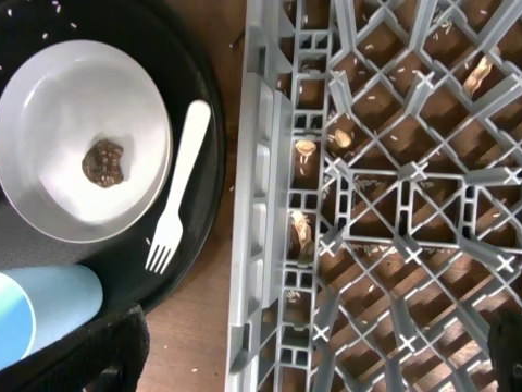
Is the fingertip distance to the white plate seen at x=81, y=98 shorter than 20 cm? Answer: Nope.
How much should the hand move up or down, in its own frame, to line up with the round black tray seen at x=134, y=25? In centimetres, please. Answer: Up 8.0 cm.
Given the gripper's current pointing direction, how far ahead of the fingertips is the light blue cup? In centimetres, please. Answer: 13.3 cm.
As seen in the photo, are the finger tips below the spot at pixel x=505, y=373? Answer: Nope.
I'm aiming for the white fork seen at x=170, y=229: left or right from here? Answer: Left.
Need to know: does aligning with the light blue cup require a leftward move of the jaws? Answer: Yep.
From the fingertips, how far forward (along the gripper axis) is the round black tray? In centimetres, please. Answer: 30.0 cm.
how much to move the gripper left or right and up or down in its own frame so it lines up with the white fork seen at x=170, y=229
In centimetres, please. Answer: Left 13.3 cm; down 9.1 cm.
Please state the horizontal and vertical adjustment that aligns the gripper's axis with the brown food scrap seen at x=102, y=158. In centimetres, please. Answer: Left 20.1 cm; down 3.4 cm.
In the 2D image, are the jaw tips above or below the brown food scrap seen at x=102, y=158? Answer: Below.
